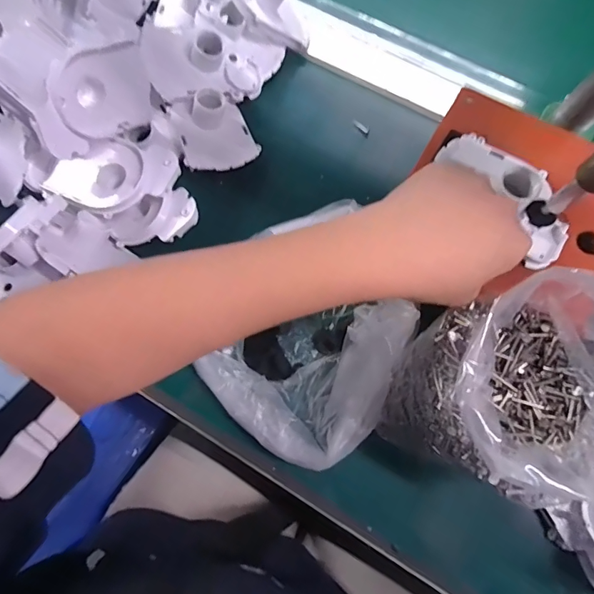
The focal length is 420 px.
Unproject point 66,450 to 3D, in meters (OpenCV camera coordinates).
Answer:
(-0.115, 0.076, 0.215)

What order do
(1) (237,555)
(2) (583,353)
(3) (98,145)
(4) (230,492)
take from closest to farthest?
(2) (583,353), (1) (237,555), (3) (98,145), (4) (230,492)

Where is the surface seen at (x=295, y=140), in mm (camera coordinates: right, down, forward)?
(-2, -147, 392)

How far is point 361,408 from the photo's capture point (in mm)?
309

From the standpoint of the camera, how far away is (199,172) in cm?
36.7

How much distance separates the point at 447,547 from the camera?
1.108 feet

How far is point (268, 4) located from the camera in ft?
1.229

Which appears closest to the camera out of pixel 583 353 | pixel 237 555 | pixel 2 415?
pixel 2 415

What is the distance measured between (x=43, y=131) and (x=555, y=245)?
1.198 ft

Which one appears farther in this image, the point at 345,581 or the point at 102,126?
the point at 345,581

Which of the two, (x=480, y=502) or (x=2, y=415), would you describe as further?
(x=480, y=502)

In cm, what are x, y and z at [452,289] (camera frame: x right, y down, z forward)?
(8.4, -0.4, 23.0)

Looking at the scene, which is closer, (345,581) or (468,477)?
(468,477)

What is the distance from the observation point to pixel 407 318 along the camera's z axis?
11.81 inches

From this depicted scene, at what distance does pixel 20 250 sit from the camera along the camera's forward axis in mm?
310

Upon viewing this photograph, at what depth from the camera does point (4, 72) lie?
312 mm

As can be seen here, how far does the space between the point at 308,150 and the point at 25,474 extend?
12.65 inches

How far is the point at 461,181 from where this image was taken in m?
0.224

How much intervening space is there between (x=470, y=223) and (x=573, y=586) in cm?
28.7

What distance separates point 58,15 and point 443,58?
0.353 meters

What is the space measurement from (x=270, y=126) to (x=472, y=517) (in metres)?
0.376

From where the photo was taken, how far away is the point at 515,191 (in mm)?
289

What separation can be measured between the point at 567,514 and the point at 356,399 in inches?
6.71
